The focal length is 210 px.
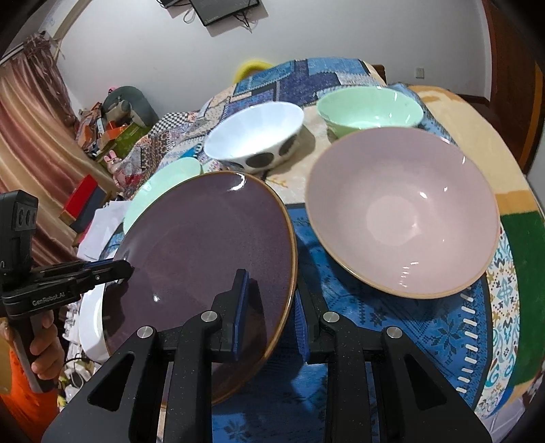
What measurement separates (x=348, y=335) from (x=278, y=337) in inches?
1.63

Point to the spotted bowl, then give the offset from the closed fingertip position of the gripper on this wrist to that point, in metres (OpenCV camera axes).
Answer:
(255, 136), offset (-0.018, -0.180, 0.185)

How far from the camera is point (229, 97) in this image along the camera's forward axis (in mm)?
698

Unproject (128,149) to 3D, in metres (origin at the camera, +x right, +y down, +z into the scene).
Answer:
(-1.048, -0.587, 1.273)

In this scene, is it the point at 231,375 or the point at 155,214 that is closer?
the point at 231,375

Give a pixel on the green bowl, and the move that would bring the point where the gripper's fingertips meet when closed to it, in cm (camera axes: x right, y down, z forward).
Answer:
(368, 109), offset (15.3, -21.3, 12.6)

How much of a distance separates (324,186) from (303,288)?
9.2cm

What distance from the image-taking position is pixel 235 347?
0.220 feet

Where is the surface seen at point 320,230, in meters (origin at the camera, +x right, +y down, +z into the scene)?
(0.035, 0.003, 0.133)

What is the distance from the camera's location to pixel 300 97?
473 millimetres

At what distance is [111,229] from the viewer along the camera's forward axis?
0.668m

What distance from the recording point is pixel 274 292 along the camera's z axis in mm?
111

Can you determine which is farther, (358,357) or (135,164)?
(135,164)

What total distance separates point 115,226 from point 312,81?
846 mm

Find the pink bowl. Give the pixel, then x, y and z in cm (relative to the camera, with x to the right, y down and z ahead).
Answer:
(402, 211), at (12.2, -1.3, 16.1)

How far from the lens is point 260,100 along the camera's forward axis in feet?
2.022

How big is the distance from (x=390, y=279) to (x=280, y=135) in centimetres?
25.6

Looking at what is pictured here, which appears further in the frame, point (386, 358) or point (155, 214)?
point (155, 214)

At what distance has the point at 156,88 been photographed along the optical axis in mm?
1268

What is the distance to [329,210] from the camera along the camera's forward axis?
0.509 ft
